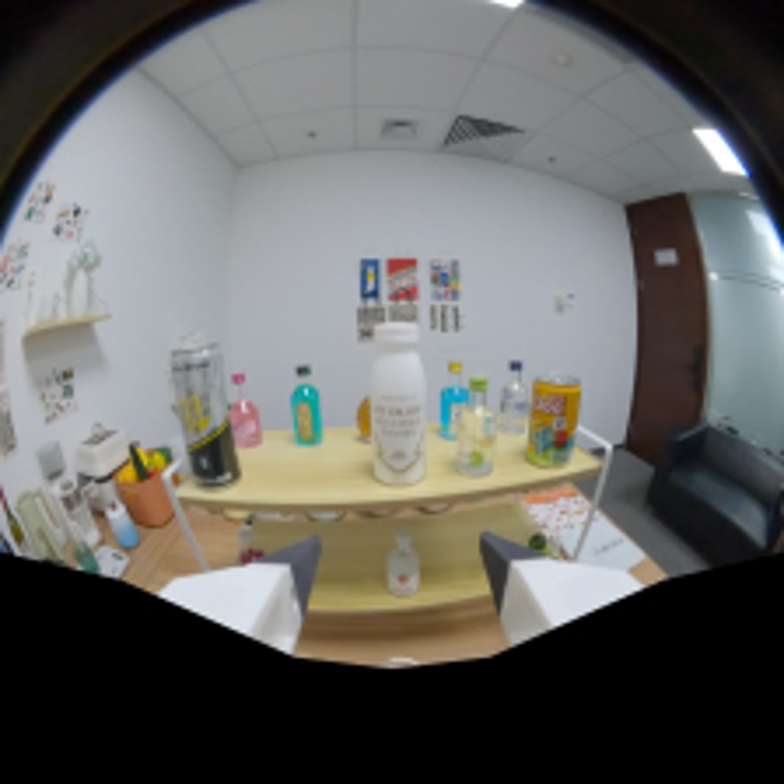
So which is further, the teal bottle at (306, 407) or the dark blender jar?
the teal bottle
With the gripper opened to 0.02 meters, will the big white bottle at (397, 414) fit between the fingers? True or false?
false
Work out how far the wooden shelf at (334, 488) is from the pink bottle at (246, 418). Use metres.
0.169 meters
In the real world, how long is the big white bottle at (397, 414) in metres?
0.147 meters
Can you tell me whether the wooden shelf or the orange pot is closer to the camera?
the wooden shelf
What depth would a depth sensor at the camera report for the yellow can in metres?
0.277 meters
